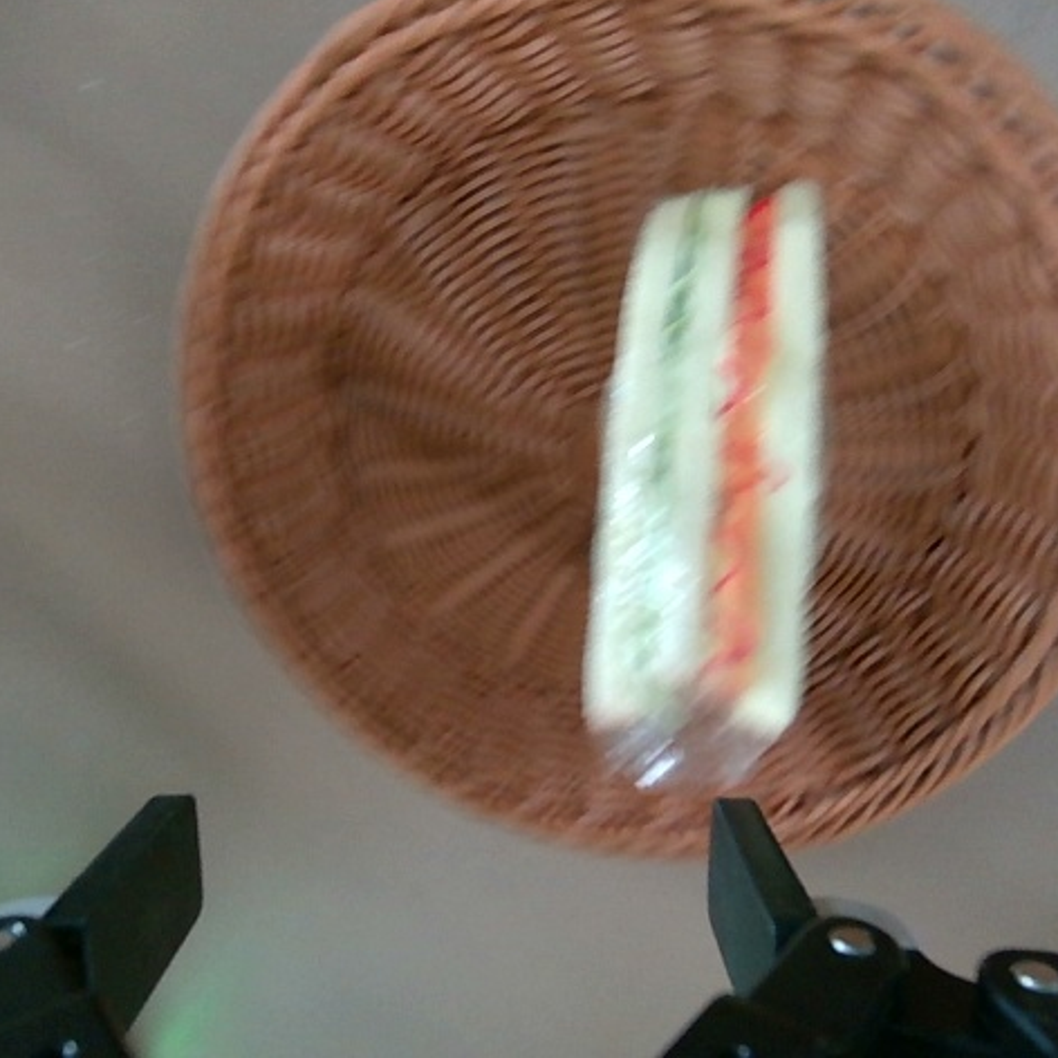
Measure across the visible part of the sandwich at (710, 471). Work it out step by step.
True size ≈ 16.4 cm
Opposite edges: (685, 784), (733, 190)
Size in the image = √((733 - 685)² + (784 - 190)²) = 596 px
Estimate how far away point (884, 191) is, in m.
0.246
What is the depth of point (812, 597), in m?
0.307
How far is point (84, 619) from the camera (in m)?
0.423
